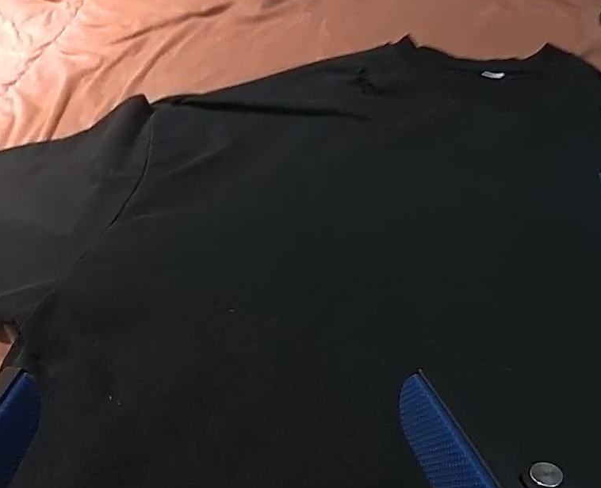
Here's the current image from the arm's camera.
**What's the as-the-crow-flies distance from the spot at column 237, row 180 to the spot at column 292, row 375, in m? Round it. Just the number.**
0.17

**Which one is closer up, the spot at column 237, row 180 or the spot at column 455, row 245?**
spot at column 455, row 245

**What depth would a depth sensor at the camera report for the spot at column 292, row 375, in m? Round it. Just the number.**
0.25

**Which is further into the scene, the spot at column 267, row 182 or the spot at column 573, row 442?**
spot at column 267, row 182

